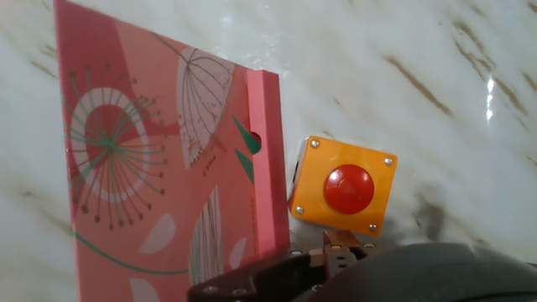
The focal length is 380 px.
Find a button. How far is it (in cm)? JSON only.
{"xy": [350, 188], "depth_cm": 30.3}
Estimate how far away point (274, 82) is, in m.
0.374
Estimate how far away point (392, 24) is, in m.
0.384
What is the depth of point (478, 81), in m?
0.387
